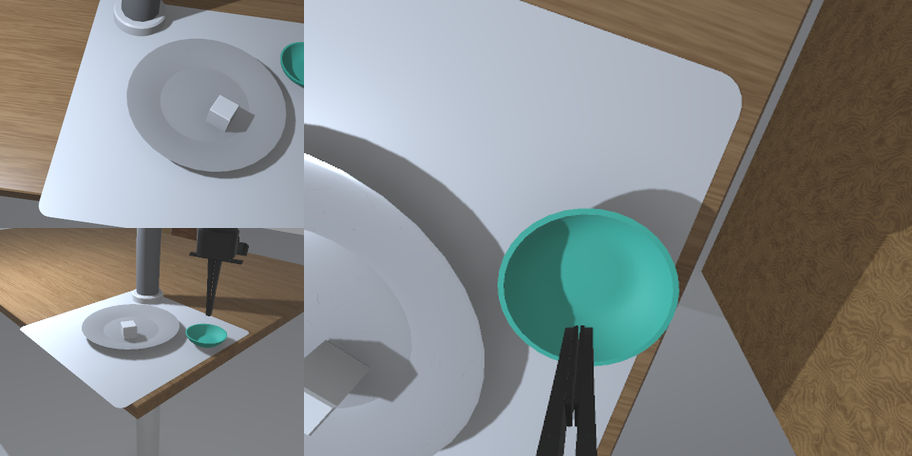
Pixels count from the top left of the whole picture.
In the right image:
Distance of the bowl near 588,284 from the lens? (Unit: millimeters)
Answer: 197
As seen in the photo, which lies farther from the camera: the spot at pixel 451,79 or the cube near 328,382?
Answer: cube near 328,382
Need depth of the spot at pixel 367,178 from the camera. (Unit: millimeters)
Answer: 181
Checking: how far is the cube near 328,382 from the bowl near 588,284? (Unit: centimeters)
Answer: 15.7
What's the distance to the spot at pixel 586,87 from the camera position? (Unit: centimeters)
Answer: 16.4
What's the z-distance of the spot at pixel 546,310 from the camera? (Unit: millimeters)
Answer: 198
